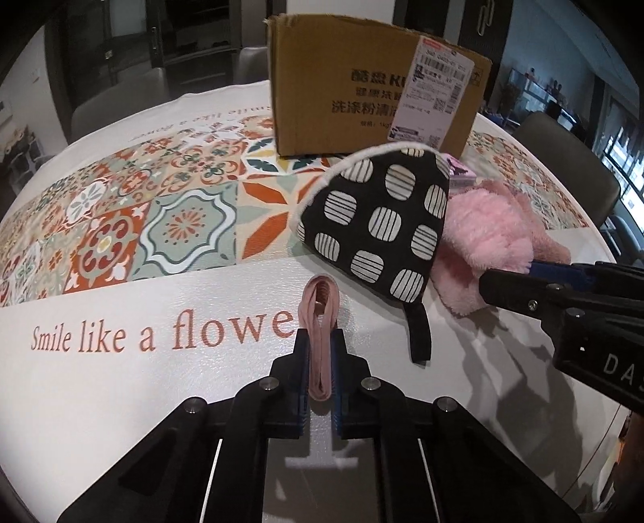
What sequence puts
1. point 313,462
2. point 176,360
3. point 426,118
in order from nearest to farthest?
point 313,462
point 176,360
point 426,118

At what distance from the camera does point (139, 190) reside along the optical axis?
0.666ft

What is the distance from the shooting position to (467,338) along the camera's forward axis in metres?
0.133

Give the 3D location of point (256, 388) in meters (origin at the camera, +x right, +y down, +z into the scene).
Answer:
(-0.021, 0.038, 0.074)

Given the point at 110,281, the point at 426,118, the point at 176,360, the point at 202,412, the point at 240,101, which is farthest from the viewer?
the point at 240,101

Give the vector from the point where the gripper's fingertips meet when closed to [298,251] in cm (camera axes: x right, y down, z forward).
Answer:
(-1.3, -5.0, 3.4)

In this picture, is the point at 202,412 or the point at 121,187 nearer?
the point at 202,412

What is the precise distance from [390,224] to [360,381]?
0.078m

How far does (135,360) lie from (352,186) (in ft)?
0.527

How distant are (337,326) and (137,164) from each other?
0.323 meters

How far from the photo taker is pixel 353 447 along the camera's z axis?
98 mm

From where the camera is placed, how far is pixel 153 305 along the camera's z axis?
134 mm

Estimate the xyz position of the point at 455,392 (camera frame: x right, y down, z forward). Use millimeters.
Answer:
(78, 68, 114)

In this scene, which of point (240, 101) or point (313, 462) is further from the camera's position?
point (240, 101)

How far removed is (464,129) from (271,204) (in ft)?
0.783

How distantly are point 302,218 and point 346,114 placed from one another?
0.137 meters

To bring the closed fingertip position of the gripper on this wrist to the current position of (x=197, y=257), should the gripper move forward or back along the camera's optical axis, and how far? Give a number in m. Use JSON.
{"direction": "forward", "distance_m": 0.027}

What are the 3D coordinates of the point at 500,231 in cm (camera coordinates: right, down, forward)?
(9.7, -2.3, 10.6)

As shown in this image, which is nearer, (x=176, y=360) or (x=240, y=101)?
(x=176, y=360)

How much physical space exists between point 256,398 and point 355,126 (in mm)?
235

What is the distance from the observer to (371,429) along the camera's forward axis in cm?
6.4

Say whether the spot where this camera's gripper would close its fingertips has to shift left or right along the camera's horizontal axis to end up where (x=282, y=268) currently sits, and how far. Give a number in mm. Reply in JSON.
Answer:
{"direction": "left", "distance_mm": 23}

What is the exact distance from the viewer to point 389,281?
125 mm

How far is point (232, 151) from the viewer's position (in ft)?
0.796

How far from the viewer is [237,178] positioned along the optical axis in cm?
21.0

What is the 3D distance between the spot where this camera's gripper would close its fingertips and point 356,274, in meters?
0.040

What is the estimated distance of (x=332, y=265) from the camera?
15.9 cm
